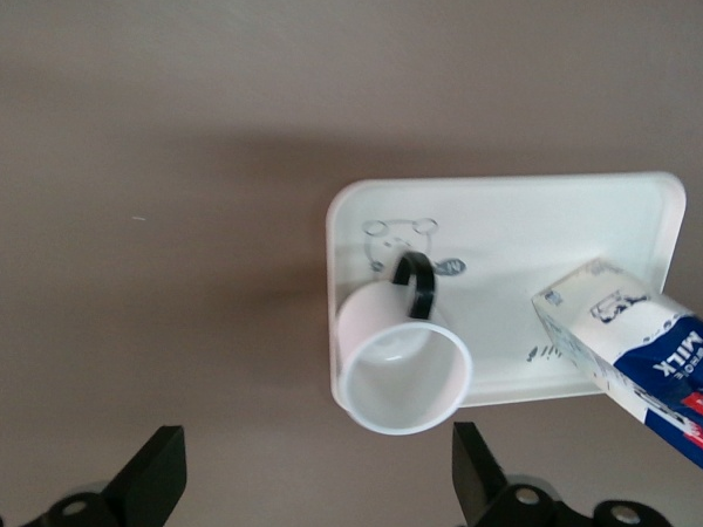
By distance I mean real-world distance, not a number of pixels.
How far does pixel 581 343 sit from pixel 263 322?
0.839ft

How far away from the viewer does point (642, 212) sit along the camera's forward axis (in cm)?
39.1

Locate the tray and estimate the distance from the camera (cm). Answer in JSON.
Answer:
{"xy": [500, 217], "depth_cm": 37.6}

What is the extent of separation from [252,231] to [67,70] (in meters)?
0.162

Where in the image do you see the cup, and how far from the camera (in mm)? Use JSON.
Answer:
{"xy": [400, 368], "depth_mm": 413}

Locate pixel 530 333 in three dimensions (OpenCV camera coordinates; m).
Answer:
(0.167, 0.065, 0.424)

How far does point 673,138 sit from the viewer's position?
37.2 centimetres

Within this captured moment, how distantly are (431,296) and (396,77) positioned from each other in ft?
0.523

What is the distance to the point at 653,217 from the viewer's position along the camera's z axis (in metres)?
0.395

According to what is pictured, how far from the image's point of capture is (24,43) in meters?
0.289

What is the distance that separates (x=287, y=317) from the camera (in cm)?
38.7

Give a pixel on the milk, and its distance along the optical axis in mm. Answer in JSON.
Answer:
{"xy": [640, 351], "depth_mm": 303}

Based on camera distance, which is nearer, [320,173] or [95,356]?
[320,173]

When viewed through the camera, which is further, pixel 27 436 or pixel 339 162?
pixel 27 436

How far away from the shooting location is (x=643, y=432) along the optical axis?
0.495m

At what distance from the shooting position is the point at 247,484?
0.447 metres

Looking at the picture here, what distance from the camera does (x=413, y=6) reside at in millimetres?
311

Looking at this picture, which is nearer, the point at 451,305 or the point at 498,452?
the point at 451,305

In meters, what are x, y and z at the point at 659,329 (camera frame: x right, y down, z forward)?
(0.207, 0.045, 0.304)

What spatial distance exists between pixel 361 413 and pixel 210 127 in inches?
9.27
